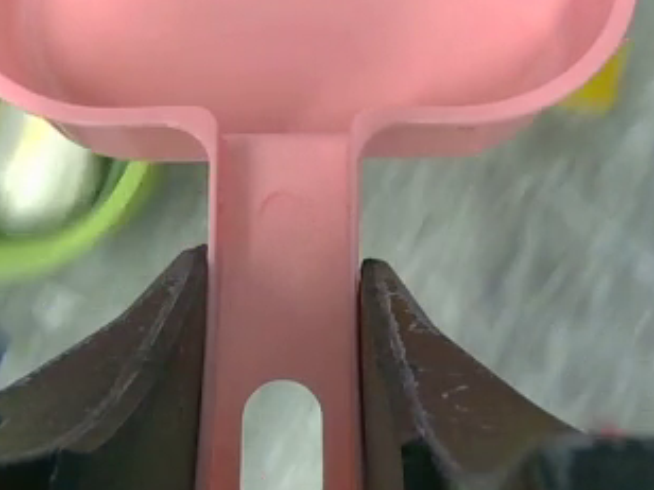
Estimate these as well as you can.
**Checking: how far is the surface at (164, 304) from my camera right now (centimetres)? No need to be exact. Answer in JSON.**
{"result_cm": 12}

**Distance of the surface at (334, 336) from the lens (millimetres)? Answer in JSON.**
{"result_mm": 137}

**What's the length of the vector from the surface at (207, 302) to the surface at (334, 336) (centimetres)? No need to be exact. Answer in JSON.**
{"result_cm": 2}

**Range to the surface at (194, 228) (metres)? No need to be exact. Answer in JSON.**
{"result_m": 0.42}

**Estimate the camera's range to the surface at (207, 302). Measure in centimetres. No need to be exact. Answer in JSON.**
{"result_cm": 13}

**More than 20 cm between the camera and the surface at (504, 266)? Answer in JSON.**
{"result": true}

